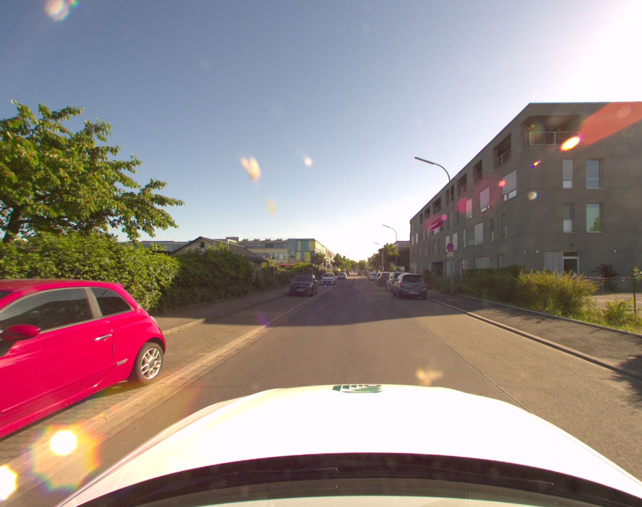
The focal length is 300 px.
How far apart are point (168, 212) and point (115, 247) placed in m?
2.45

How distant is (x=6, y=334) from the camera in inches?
109

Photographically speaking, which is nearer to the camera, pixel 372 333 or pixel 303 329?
pixel 372 333

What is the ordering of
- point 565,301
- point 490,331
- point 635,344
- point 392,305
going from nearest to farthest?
point 635,344 < point 490,331 < point 565,301 < point 392,305

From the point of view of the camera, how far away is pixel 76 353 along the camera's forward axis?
11.1ft

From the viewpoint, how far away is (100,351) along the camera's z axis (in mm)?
3648

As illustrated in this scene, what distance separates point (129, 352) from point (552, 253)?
93.6 ft

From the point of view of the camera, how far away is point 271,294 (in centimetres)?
1853

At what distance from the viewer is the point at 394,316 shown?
32.8 ft

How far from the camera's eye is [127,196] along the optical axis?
32.3ft

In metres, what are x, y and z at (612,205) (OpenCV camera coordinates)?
(23.88, -3.87, 22.33)

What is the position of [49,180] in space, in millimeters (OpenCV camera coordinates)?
(-6119, -1596, 7677)

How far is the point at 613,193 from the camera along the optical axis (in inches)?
880

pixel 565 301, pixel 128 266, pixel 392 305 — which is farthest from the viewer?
pixel 392 305

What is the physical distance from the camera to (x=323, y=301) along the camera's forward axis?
1586 centimetres

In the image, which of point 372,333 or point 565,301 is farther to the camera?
point 565,301

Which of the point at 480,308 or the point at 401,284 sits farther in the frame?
the point at 401,284

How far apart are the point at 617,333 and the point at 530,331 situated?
174 cm

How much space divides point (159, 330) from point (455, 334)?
20.4 feet

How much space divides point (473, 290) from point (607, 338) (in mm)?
11623

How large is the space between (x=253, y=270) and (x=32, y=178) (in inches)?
486

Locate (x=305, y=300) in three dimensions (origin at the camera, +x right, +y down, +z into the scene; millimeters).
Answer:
(-793, 2614, 16770)

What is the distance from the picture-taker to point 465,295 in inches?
657
